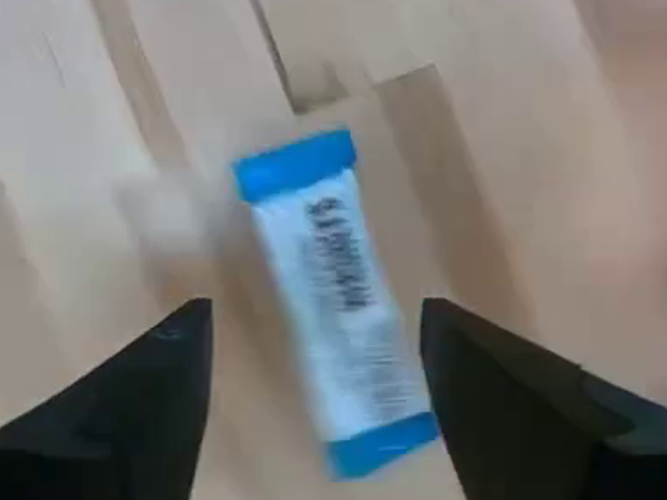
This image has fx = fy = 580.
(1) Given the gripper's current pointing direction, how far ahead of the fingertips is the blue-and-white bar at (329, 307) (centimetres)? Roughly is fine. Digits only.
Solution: 4
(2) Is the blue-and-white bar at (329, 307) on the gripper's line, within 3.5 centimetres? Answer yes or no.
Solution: Yes.
